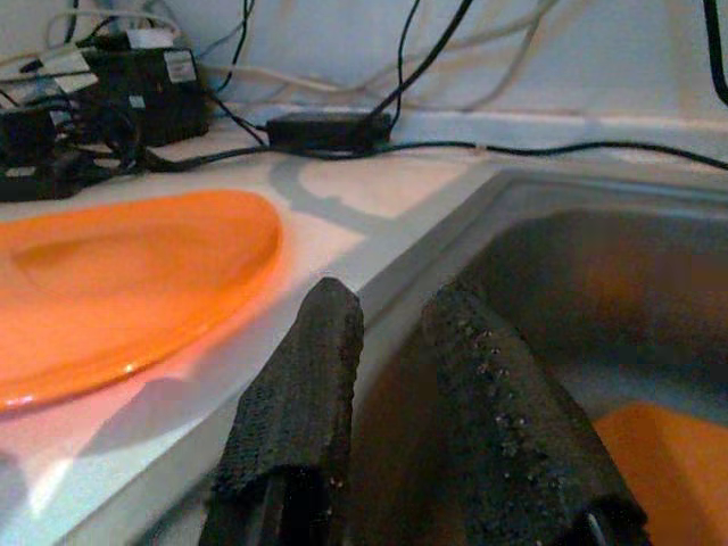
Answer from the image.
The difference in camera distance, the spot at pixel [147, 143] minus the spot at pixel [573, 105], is 13.7cm.
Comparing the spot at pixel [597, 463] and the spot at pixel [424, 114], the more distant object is the spot at pixel [424, 114].
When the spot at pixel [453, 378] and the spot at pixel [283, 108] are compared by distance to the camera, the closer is the spot at pixel [453, 378].
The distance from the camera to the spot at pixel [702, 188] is 32.0cm.
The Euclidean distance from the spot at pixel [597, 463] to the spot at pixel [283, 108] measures 55.7cm.
